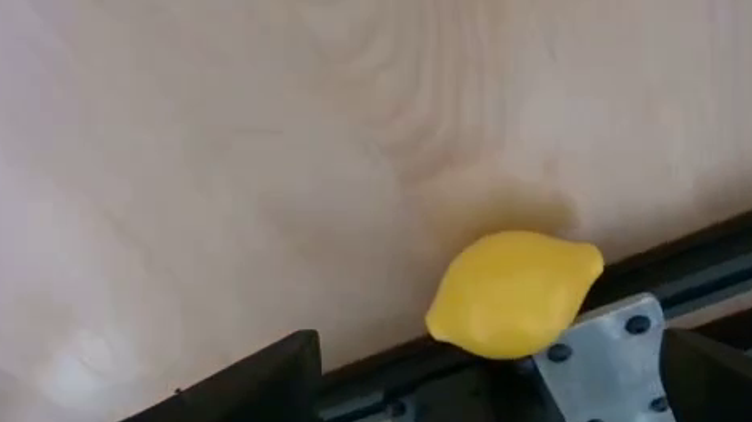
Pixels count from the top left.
Is the small yellow lemon-like toy fruit positioned to the left or right of the gripper in this frame?
Answer:
right
After a 5 in push forward along its pointing axis, is the end effector still shy of the small yellow lemon-like toy fruit? Return a boolean.
Answer:
false
